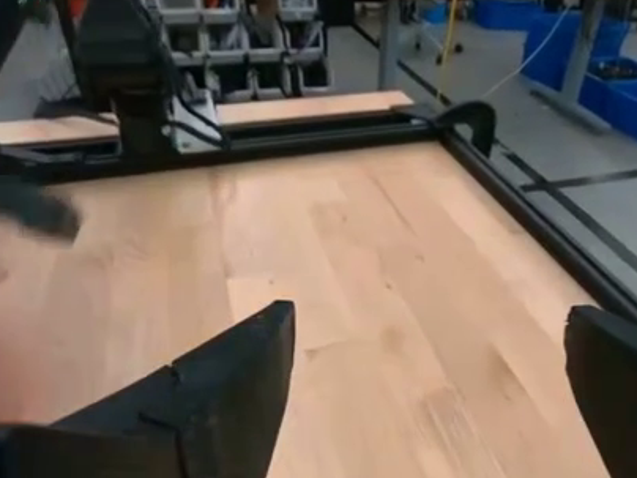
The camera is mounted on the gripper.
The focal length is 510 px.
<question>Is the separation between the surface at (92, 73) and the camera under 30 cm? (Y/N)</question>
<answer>N</answer>
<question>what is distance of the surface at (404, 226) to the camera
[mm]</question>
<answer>517 mm</answer>
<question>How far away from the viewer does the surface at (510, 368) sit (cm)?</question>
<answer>36.8 cm</answer>
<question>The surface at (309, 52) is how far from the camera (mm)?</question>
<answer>2146 mm</answer>
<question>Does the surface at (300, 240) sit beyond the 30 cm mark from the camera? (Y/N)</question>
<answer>Y</answer>
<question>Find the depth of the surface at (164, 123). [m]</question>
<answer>0.596 m</answer>
